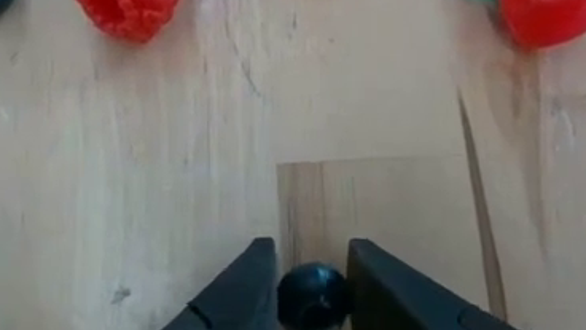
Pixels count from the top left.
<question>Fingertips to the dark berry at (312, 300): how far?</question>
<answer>~1.0 cm</answer>
